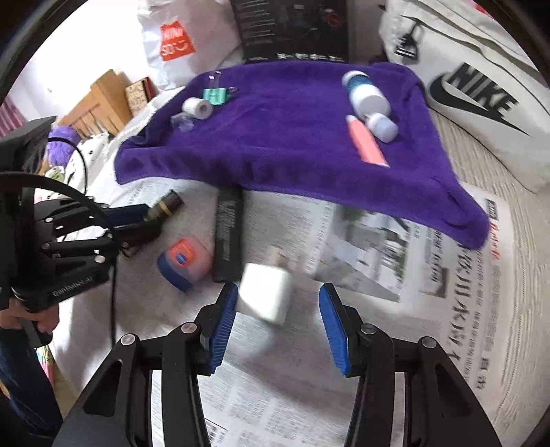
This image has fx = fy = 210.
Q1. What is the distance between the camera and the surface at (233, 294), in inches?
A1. 4.2 inches.

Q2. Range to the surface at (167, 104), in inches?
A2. 9.2 inches.

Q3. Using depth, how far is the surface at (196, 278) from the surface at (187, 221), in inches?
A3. 2.4 inches.

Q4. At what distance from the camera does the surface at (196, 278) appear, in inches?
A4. 5.2 inches.

